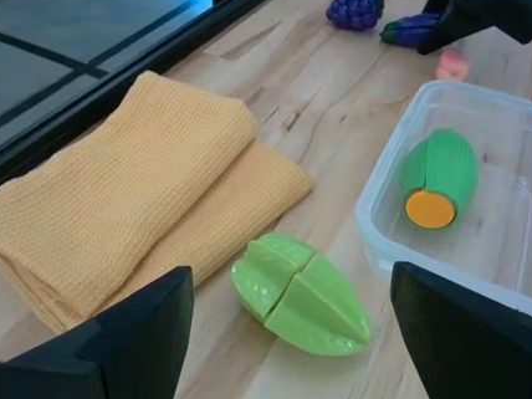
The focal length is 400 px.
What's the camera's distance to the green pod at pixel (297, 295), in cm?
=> 20.1 cm
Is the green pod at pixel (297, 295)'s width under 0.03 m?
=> nope
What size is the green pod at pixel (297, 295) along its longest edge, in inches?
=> 3.0 in
